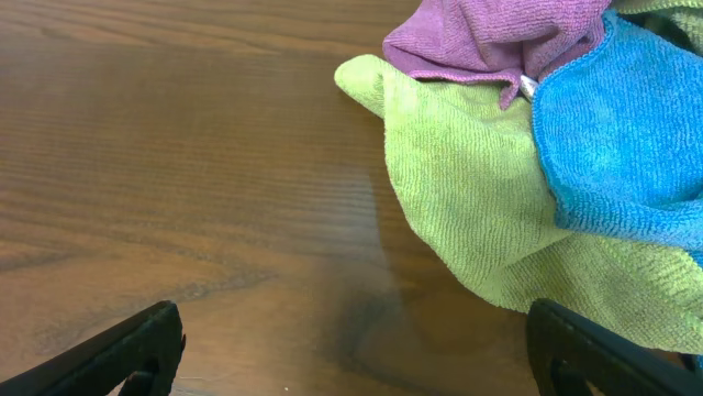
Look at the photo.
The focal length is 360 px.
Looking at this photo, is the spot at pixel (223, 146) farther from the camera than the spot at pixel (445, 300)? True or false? True
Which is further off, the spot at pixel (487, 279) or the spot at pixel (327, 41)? The spot at pixel (327, 41)
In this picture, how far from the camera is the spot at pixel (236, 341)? 17.5 centimetres
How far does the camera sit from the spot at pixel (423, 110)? 17.9 centimetres
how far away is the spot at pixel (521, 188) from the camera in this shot 16.0 centimetres
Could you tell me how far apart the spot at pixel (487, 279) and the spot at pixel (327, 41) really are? 22.7 centimetres
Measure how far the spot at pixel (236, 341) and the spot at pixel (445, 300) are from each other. 10.8 centimetres
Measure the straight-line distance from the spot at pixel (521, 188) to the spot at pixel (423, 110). 5.9 centimetres
